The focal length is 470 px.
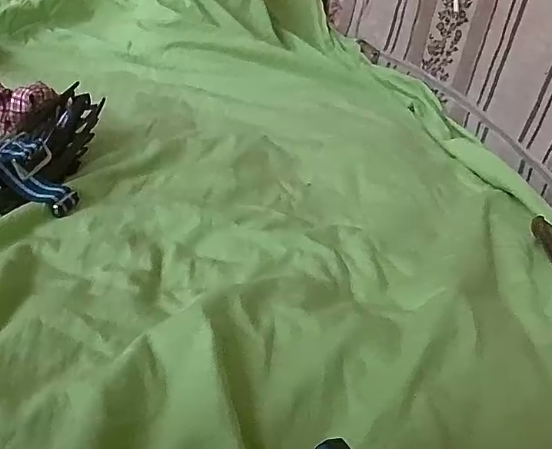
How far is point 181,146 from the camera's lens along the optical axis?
13.57 inches

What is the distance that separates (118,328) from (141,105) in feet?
0.880

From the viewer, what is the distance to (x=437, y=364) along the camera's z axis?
7.86 inches

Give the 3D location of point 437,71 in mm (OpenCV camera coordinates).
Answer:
(200, -182, 519)

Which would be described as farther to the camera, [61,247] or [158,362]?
[61,247]

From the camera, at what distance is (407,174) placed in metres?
0.385

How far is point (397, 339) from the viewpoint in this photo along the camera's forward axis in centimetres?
21.4

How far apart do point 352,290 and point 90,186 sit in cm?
16.8

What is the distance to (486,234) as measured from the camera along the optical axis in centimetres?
32.2

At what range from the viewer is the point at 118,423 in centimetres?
14.5

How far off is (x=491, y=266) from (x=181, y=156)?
22.6 cm

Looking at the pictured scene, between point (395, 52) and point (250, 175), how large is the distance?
1.196 ft

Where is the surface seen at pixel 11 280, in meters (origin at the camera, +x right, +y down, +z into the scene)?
(-0.122, 0.024, 0.194)

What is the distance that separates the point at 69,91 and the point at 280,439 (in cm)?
25.7

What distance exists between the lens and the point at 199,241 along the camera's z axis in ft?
0.846

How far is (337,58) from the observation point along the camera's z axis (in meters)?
0.608

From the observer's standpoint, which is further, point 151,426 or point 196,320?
point 196,320

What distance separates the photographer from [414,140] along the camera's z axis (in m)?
0.449

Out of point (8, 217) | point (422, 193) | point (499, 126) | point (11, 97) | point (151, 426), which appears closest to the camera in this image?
point (151, 426)

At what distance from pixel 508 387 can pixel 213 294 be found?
151 mm

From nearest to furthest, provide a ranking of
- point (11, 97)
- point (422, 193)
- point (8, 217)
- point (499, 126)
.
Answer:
point (8, 217), point (11, 97), point (422, 193), point (499, 126)

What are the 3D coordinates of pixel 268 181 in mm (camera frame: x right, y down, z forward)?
(-4, -29, 329)

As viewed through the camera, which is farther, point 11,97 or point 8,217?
point 11,97
